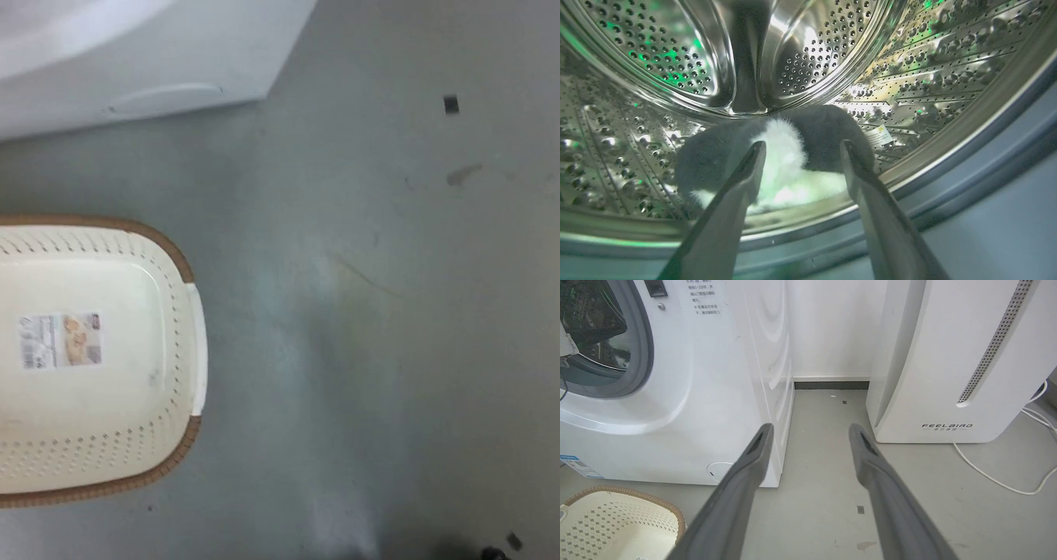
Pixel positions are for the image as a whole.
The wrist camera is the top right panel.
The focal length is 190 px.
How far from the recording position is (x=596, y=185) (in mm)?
118

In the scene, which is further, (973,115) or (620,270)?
(973,115)

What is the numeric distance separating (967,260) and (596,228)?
0.689 feet

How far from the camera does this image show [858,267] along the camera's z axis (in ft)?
0.400

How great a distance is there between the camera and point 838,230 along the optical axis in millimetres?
142

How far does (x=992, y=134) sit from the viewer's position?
0.118 m

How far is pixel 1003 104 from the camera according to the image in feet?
0.383

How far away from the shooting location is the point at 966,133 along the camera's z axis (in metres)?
0.130

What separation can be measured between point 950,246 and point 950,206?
0.93 inches

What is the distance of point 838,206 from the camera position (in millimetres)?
152

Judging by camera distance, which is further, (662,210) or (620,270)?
(662,210)

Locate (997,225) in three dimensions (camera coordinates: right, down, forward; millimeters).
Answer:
(103, 49, 97)

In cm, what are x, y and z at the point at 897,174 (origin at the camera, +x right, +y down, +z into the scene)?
(7.2, 3.1, 15.1)

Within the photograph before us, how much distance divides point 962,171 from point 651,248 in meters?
0.206

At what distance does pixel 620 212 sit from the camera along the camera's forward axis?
11.8 cm

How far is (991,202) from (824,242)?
4.23 inches
